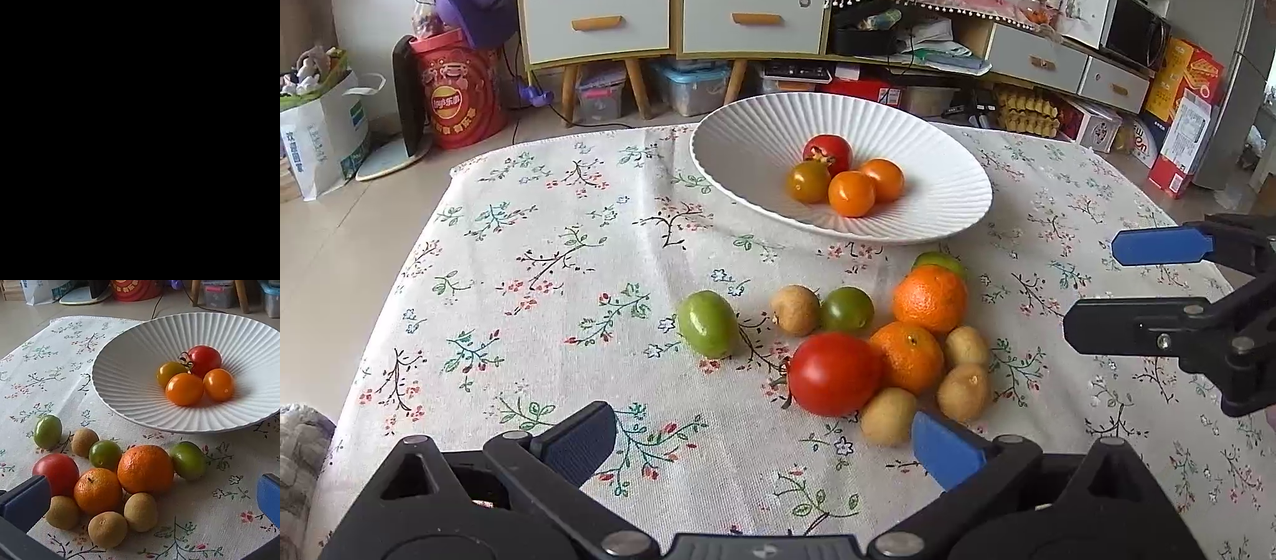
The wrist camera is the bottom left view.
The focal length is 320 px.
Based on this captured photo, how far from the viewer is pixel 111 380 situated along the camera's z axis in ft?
1.016

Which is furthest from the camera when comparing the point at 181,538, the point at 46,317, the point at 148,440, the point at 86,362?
the point at 46,317

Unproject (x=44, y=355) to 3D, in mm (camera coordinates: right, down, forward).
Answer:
(-138, -92, 440)

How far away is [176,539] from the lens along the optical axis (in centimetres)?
21.0

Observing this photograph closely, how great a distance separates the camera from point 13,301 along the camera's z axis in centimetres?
169.8

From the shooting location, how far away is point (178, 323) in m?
0.375

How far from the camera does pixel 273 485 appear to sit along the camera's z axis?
0.112m

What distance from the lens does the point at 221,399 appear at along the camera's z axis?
0.293 metres

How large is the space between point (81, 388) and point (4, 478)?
0.446 ft

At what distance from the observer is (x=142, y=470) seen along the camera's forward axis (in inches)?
8.67

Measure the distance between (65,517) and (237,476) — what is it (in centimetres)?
13.3

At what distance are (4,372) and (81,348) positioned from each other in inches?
4.61

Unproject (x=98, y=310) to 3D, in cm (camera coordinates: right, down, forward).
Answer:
(-18.9, -48.7, 136.8)

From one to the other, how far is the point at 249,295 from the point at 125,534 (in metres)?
1.194

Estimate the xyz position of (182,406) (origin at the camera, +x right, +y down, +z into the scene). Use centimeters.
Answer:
(3.9, -1.2, 29.7)

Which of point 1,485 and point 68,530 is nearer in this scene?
point 68,530

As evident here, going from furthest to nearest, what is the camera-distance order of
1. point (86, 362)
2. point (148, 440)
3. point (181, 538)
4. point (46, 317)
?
point (46, 317)
point (86, 362)
point (148, 440)
point (181, 538)

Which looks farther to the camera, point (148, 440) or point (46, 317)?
point (46, 317)

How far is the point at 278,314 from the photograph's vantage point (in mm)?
1103

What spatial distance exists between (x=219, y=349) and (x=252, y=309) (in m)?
0.968

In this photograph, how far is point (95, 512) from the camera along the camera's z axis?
222mm

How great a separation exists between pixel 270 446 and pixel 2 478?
0.793 feet
